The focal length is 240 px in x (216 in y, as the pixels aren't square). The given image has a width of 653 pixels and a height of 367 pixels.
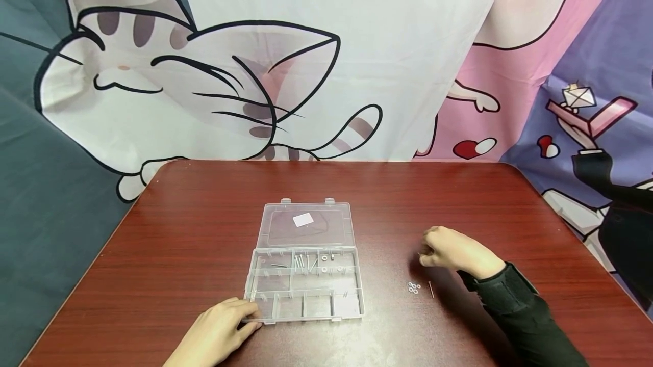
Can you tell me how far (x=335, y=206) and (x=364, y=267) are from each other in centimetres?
16.4

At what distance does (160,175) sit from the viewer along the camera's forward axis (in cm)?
62.8

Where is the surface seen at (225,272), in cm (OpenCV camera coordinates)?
(-20.2, 18.2, 45.2)

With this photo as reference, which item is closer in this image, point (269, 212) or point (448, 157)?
point (269, 212)

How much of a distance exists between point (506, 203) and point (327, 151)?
0.478m

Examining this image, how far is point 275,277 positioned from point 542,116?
0.717 metres

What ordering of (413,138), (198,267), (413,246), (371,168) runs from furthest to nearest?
(371,168) → (413,138) → (413,246) → (198,267)

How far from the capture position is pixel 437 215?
570 millimetres

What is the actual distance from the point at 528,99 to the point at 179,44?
72.0 centimetres

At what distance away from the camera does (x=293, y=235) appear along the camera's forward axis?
511mm

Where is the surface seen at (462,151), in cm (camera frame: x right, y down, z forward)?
(36.2, -10.1, 68.6)

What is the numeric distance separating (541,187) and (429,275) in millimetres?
441

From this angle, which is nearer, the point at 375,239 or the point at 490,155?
the point at 375,239

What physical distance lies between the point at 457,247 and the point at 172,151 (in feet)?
2.253

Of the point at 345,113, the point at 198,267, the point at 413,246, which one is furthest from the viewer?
the point at 345,113

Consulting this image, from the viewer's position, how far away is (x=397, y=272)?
46.9 cm

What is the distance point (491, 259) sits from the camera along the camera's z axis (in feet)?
1.144

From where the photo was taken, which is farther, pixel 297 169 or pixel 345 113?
pixel 297 169

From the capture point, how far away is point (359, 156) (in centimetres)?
69.1

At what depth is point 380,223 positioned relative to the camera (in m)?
0.554

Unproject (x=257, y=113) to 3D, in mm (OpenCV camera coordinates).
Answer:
(-177, -181, 559)

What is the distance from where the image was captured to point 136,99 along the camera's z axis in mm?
522

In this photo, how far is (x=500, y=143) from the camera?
666mm
